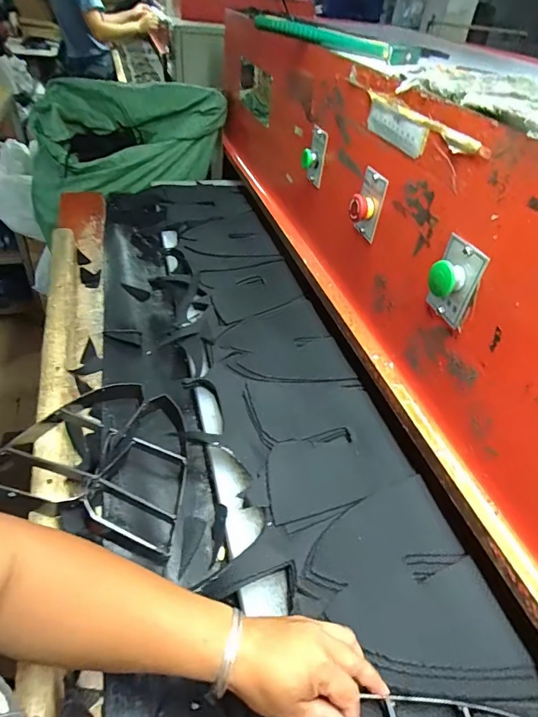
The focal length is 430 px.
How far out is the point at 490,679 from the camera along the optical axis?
40.5 centimetres

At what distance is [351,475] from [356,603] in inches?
5.98

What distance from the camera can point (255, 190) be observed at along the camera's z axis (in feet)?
3.612

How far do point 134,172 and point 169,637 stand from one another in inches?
45.15

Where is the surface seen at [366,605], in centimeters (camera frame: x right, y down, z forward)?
(10.0, 25.3, 44.2)

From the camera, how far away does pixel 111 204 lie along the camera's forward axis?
1146 millimetres

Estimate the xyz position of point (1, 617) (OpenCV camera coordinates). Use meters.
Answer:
(-0.194, 0.188, 0.313)

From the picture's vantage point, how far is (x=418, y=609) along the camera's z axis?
444 millimetres

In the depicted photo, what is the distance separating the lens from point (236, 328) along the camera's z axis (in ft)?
2.488

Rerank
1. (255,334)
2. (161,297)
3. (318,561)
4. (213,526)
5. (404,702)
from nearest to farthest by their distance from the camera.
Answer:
(404,702), (318,561), (213,526), (255,334), (161,297)

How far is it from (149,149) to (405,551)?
3.687 ft

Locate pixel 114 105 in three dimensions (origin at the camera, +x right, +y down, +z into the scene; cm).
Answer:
(-41.1, -67.3, 114.7)

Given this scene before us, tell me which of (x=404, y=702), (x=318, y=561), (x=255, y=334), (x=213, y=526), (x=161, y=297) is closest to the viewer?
(x=404, y=702)

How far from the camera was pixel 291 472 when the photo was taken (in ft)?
1.805

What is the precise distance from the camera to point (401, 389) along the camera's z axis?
59.3 centimetres

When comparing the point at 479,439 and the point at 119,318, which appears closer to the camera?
the point at 479,439

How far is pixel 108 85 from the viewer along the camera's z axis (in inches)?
44.85

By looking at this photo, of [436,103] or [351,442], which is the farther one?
[351,442]

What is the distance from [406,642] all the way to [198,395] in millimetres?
407

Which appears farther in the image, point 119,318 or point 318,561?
point 119,318

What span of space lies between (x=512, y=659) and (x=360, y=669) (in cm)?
16.7

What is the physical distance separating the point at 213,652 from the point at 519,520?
0.325 m

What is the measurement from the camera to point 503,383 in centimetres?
43.8
